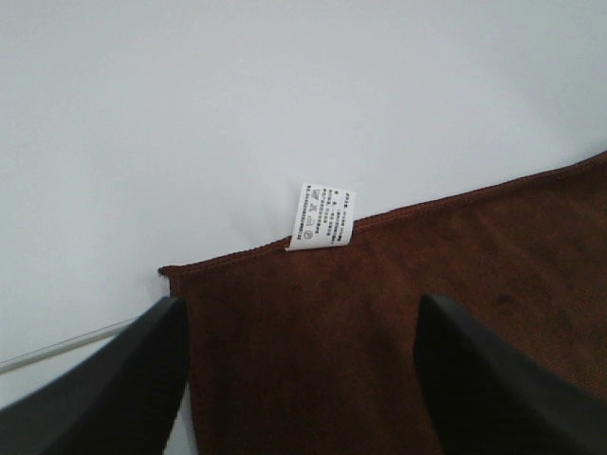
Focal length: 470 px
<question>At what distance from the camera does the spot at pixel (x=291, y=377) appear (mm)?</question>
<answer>179 millimeters</answer>
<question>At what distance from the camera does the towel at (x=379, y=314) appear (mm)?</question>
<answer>198 millimeters</answer>
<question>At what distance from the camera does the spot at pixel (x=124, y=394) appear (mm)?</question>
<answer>80 millimeters</answer>
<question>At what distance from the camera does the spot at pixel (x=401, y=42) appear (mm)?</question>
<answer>311 millimeters</answer>
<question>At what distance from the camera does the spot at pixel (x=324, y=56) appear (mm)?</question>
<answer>295 millimeters</answer>
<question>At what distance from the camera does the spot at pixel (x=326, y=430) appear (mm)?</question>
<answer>170 millimeters</answer>
